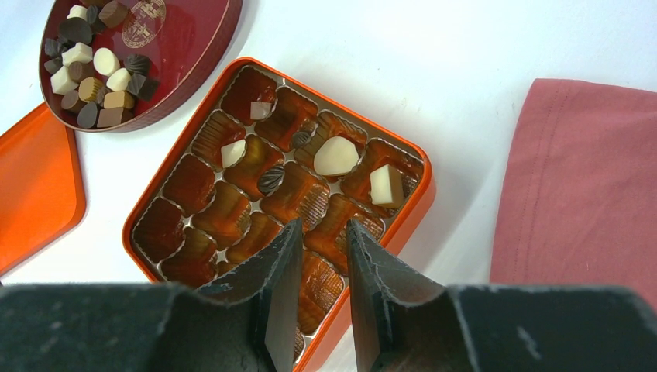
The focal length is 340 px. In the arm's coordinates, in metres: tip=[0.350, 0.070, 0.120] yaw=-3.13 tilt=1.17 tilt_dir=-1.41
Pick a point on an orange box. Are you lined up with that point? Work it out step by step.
Orange box: pixel (201, 217)
Spot straight below the gripper: (373, 244)
Error right in the image ≈ -0.133 m
Error up in the image ≈ 0.023 m
Image right, in the arm's axes = (cos(yaw), sin(yaw)) = (cos(-3.13), sin(-3.13)) = (-1.000, -0.012)
Image up, in the arm's axes = (-sin(yaw), cos(yaw)) = (0.012, -1.000)
Move = error right * image right + error up * image up = -0.133 * (-1.000, -0.012) + 0.023 * (0.012, -1.000) = (0.133, -0.021) m
Goal = tip + move = (0.350, 0.070) + (0.133, -0.021) = (0.483, 0.049) m
Distance to move = sqrt(0.133^2 + (-0.021)^2) = 0.135 m
Lined up (within 0.02 m)? 0.135 >= 0.02, so no
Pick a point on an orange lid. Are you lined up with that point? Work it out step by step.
Orange lid: pixel (42, 190)
Spot straight below the gripper: (373, 244)
Error right in the image ≈ -0.401 m
Error up in the image ≈ 0.075 m
Image right, in the arm's axes = (cos(yaw), sin(yaw)) = (cos(-3.13), sin(-3.13)) = (-1.000, -0.012)
Image up, in the arm's axes = (-sin(yaw), cos(yaw)) = (0.012, -1.000)
Move = error right * image right + error up * image up = -0.401 * (-1.000, -0.012) + 0.075 * (0.012, -1.000) = (0.402, -0.070) m
Goal = tip + move = (0.350, 0.070) + (0.402, -0.070) = (0.752, 0.000) m
Distance to move = sqrt(0.402^2 + (-0.070)^2) = 0.408 m
Lined up (within 0.02 m)? 0.408 >= 0.02, so no
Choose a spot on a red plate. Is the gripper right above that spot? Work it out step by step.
Red plate: pixel (179, 31)
Spot straight below the gripper: (373, 244)
Error right in the image ≈ -0.214 m
Error up in the image ≈ 0.244 m
Image right, in the arm's axes = (cos(yaw), sin(yaw)) = (cos(-3.13), sin(-3.13)) = (-1.000, -0.012)
Image up, in the arm's axes = (-sin(yaw), cos(yaw)) = (0.012, -1.000)
Move = error right * image right + error up * image up = -0.214 * (-1.000, -0.012) + 0.244 * (0.012, -1.000) = (0.217, -0.241) m
Goal = tip + move = (0.350, 0.070) + (0.217, -0.241) = (0.567, -0.171) m
Distance to move = sqrt(0.217^2 + (-0.241)^2) = 0.324 m
Lined up (within 0.02 m)? 0.324 >= 0.02, so no
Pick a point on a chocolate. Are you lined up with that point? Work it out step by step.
Chocolate: pixel (142, 85)
Spot straight below the gripper: (373, 244)
Error right in the image ≈ -0.243 m
Error up in the image ≈ 0.175 m
Image right, in the arm's axes = (cos(yaw), sin(yaw)) = (cos(-3.13), sin(-3.13)) = (-1.000, -0.012)
Image up, in the arm's axes = (-sin(yaw), cos(yaw)) = (0.012, -1.000)
Move = error right * image right + error up * image up = -0.243 * (-1.000, -0.012) + 0.175 * (0.012, -1.000) = (0.245, -0.172) m
Goal = tip + move = (0.350, 0.070) + (0.245, -0.172) = (0.595, -0.102) m
Distance to move = sqrt(0.245^2 + (-0.172)^2) = 0.299 m
Lined up (within 0.02 m)? 0.299 >= 0.02, so no
